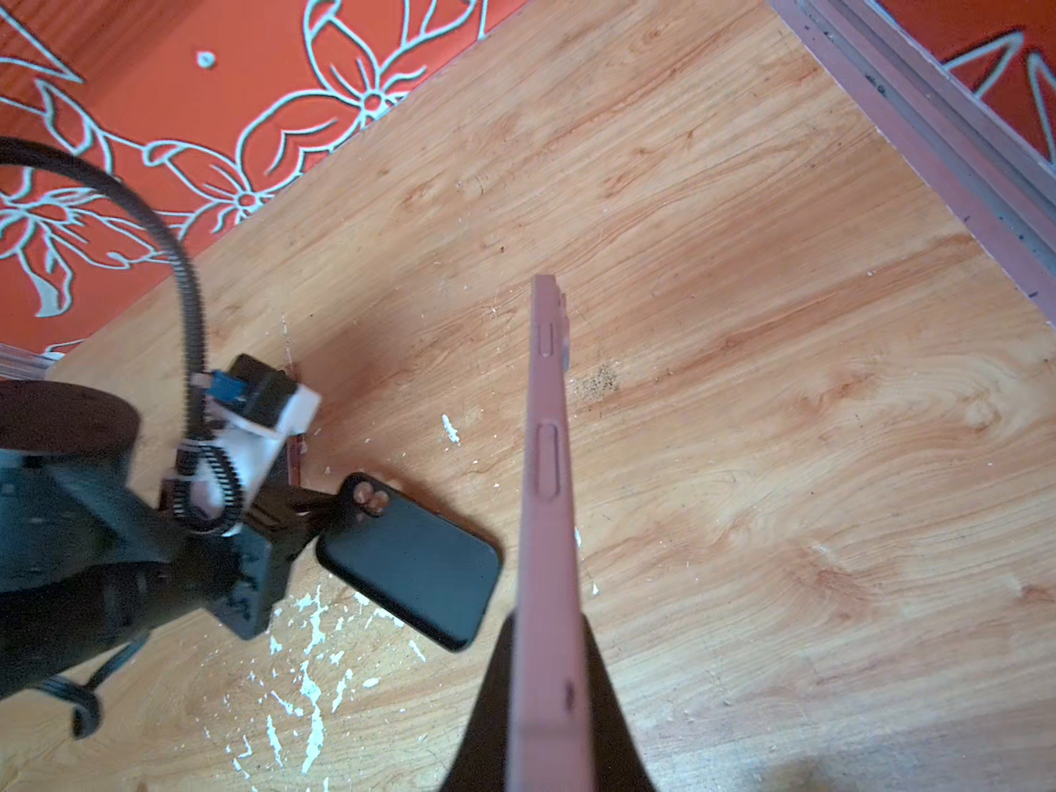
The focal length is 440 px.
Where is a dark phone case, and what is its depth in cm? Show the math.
Pixel: (403, 556)
Opposite edges: (382, 607), (434, 514)
Apparent size = √((434 − 382)² + (607 − 514)²) = 107 px
Real size ≈ 7.9 cm
Distance = focal length × real size ÷ apparent size = 440 × 7.9 ÷ 107 = 32.5 cm
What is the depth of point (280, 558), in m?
0.265
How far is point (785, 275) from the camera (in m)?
0.302
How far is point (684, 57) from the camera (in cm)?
39.1
